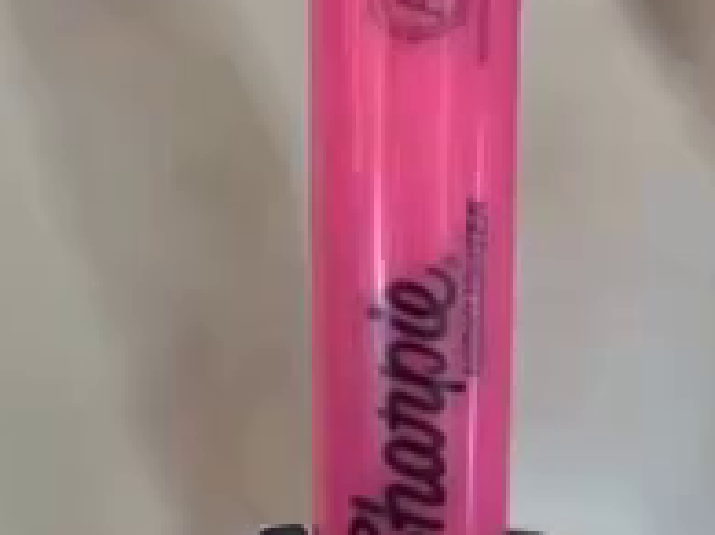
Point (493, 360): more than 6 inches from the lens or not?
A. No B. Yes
A. No
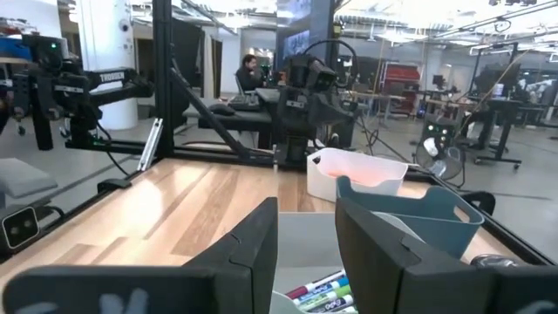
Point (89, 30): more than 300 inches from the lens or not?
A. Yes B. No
B. No
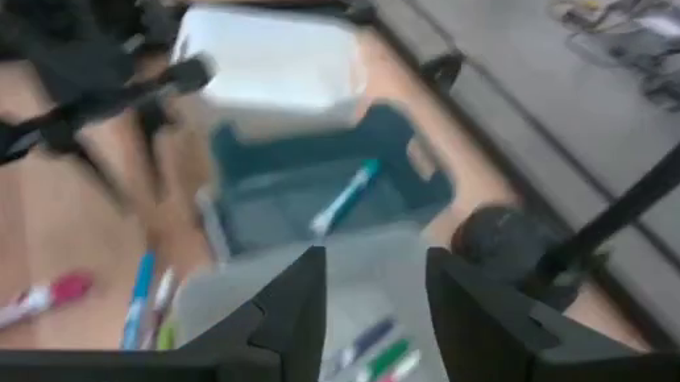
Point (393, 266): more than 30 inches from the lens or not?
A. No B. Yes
A. No
